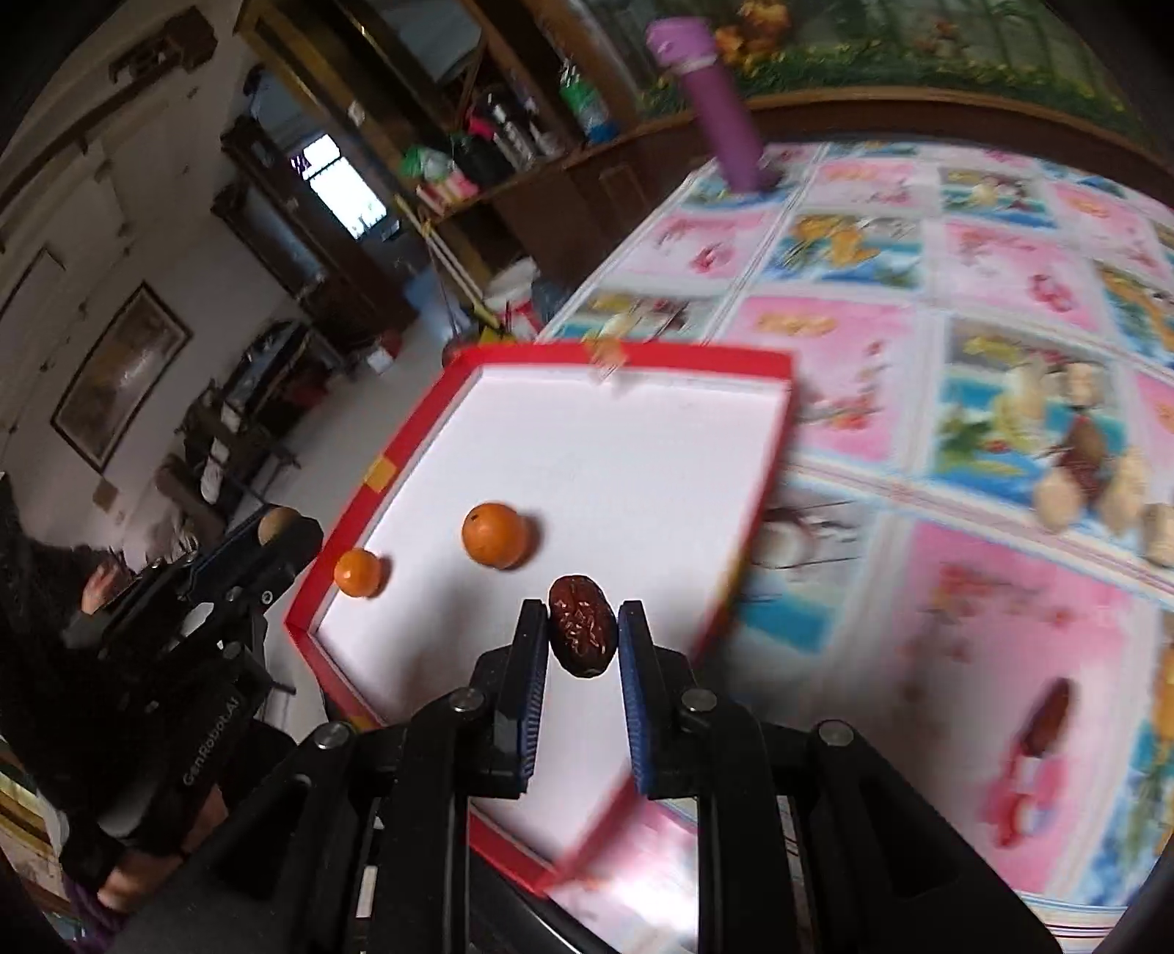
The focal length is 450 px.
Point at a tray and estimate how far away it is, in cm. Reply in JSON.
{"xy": [382, 474], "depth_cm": 31.1}
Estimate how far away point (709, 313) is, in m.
0.292
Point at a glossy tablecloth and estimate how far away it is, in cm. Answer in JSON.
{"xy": [954, 588], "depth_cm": 12.7}
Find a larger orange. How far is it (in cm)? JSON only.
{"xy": [496, 536], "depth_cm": 21.0}
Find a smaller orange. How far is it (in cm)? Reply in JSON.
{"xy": [358, 573], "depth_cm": 25.5}
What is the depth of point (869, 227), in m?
0.265
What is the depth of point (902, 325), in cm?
20.3
